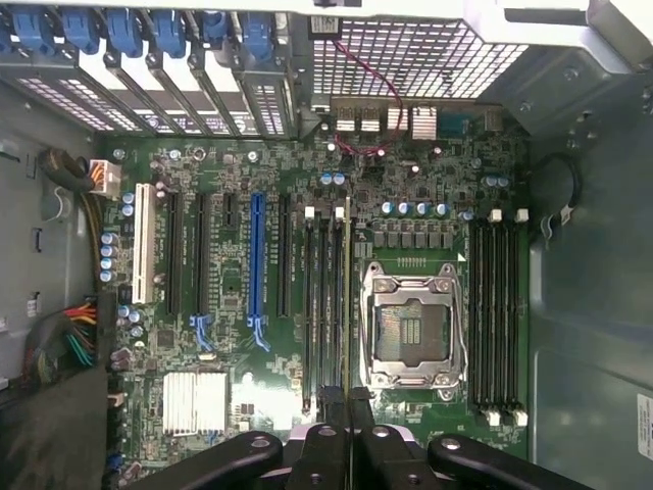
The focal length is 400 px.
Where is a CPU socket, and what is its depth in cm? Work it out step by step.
Position in the image: (413, 347)
Endpoints: (412, 387), (415, 276)
Size in pixels = √((415 − 412)² + (387 − 276)²) = 111 px
Real size ≈ 8.3 cm
Depth = focal length × real size ÷ size in pixels = 400 × 8.3 ÷ 111 = 29.9 cm
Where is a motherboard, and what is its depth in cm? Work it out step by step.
Position in the image: (278, 271)
Endpoints: (119, 308), (526, 285)
Size in pixels = √((526 − 119)² + (308 − 285)²) = 408 px
Real size ≈ 30.6 cm
Depth = focal length × real size ÷ size in pixels = 400 × 30.6 ÷ 408 = 30.0 cm
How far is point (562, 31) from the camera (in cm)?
17.6
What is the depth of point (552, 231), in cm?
28.4
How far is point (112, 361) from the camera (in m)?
0.287
